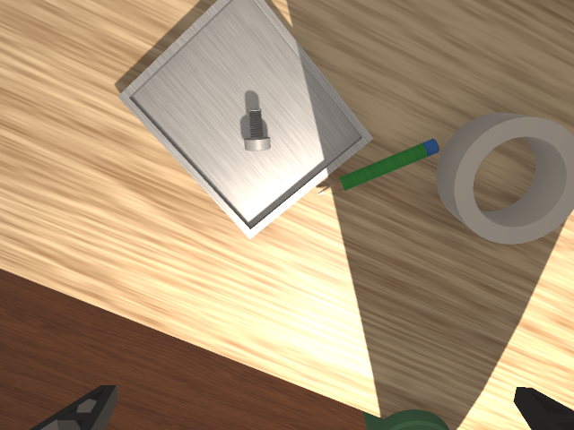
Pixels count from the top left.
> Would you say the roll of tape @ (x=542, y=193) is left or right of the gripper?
Pretty sure it's right.
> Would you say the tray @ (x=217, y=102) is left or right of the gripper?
Pretty sure it's left.
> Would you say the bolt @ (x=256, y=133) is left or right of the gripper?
Pretty sure it's left.
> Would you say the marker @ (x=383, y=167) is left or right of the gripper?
Pretty sure it's right.
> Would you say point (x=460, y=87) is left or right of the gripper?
Pretty sure it's right.
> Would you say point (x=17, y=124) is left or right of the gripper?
Pretty sure it's left.
